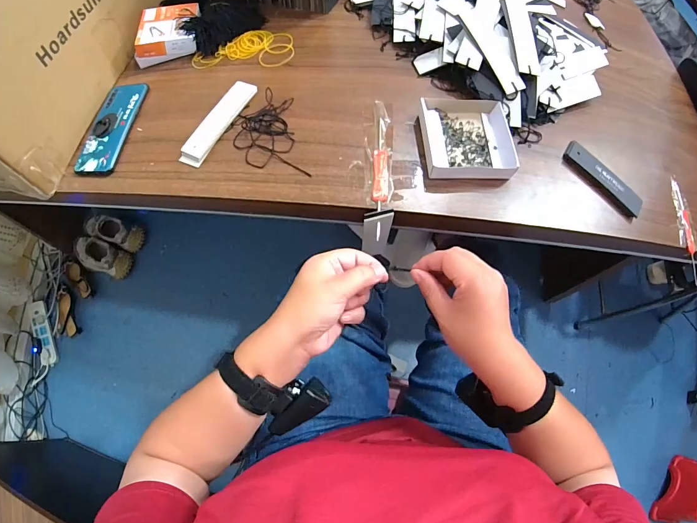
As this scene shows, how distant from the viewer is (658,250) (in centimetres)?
40.9

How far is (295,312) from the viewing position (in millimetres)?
323

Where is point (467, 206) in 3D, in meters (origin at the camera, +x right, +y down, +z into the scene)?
(0.135, -0.061, 0.414)

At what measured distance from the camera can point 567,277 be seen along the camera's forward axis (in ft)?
3.686

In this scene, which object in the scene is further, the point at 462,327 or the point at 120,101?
the point at 120,101

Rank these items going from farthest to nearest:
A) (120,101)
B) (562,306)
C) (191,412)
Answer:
(562,306) → (120,101) → (191,412)

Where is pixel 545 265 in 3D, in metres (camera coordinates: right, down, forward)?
(0.645, 0.017, 1.131)

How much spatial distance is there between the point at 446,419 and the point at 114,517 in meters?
0.417

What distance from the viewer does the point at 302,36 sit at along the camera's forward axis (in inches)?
19.74

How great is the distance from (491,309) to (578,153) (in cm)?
28.1

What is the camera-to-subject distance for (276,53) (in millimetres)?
487

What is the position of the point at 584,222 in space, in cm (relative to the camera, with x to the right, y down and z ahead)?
(29.1, -4.4, 40.3)

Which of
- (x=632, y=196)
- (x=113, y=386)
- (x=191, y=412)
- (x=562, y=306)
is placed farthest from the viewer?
(x=562, y=306)

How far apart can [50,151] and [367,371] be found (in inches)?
21.55

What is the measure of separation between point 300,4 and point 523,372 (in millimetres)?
599

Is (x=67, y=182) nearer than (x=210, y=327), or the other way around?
(x=67, y=182)

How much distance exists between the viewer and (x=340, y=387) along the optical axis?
506 millimetres

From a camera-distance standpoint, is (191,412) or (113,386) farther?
(113,386)

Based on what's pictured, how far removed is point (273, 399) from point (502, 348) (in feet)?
0.685

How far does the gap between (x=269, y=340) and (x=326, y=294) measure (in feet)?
0.209

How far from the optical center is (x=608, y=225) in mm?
402

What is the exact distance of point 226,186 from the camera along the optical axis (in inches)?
16.26

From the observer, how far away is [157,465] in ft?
0.946
